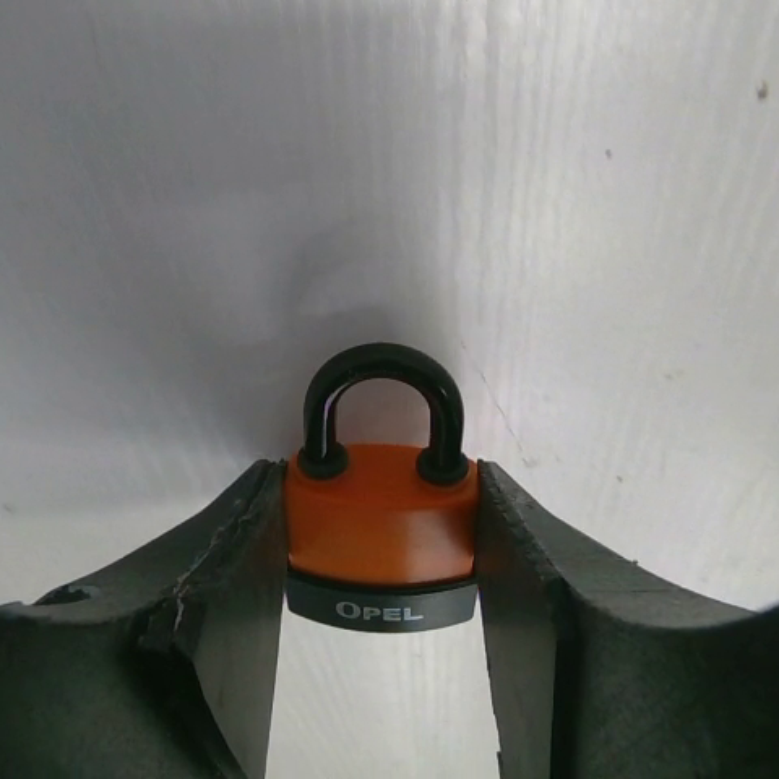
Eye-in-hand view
Q1. Is the padlock at pixel 380,515's width under 16 mm? Answer in JSON.
A1. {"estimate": false}

Q2. I'd like to know the distance between the padlock at pixel 380,515 and the shackle at pixel 442,463. In millimetres, please. Answer in JSON.
A2. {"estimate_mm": 16}

